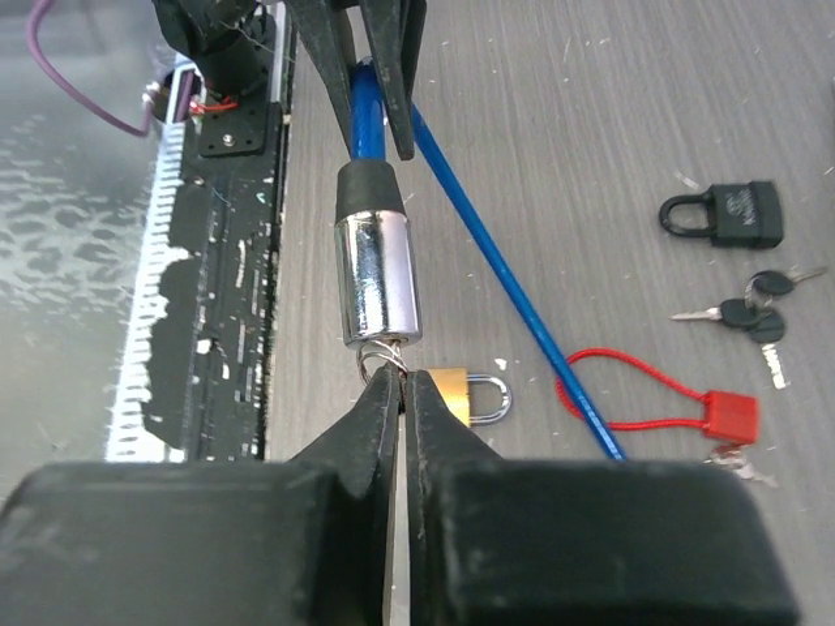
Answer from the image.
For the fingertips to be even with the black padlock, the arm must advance 9.8 in.
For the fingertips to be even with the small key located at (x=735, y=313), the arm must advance 6.9 in.
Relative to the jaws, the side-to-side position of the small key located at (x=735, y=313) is 10.0 in right.
